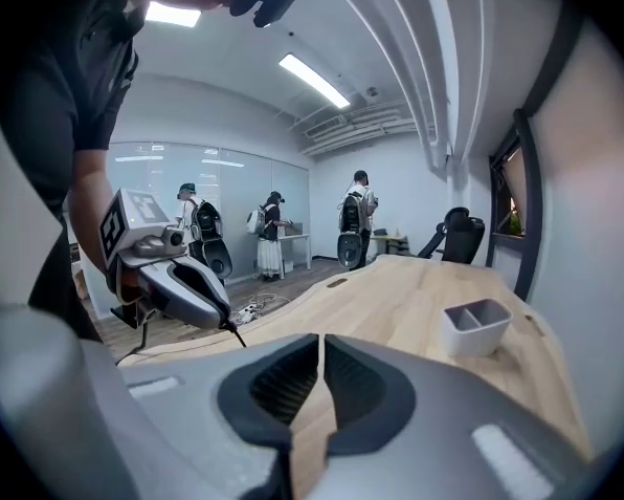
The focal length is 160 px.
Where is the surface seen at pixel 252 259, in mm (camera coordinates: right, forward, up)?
(-1181, 3054, -183)

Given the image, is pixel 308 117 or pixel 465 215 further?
pixel 308 117

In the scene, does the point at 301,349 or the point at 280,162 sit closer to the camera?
the point at 301,349

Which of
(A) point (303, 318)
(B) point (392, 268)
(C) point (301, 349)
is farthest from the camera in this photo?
(B) point (392, 268)

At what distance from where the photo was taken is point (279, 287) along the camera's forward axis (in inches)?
101.36

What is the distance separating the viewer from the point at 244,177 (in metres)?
2.756

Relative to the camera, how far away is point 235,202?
2696 mm

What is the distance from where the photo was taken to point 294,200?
145.73 inches

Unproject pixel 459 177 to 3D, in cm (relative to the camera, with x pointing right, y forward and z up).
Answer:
(225.8, 175.5, 115.4)

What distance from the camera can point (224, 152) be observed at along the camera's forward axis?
239.9 centimetres

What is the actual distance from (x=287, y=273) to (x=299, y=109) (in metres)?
3.504

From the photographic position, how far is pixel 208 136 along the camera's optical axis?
2118 mm

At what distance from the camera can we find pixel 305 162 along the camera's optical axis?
12.326 ft

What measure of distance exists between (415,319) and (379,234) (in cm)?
293.2

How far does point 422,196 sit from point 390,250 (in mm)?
1204

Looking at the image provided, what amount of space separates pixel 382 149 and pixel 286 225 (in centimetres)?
257.0

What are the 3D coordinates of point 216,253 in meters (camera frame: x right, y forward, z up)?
(-1.141, 1.733, -0.031)

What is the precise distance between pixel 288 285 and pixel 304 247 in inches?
50.55

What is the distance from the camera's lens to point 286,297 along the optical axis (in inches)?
87.39

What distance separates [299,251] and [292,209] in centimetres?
101.0

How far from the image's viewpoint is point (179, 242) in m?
0.177

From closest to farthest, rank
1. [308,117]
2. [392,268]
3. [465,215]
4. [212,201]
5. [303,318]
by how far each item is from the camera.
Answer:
[303,318] < [392,268] < [465,215] < [212,201] < [308,117]
